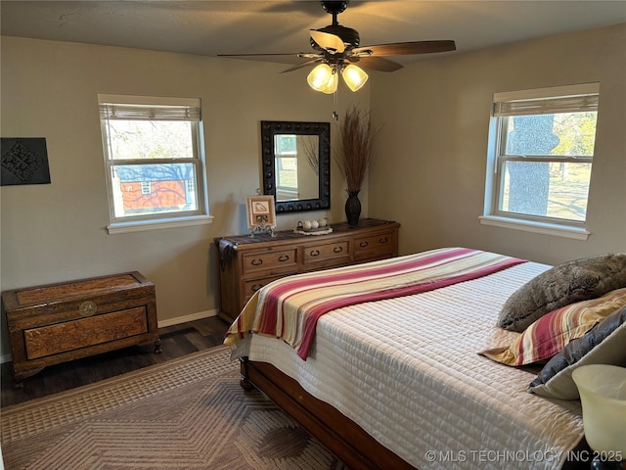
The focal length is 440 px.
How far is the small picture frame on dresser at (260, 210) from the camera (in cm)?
393.0
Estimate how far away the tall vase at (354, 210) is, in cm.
453.5
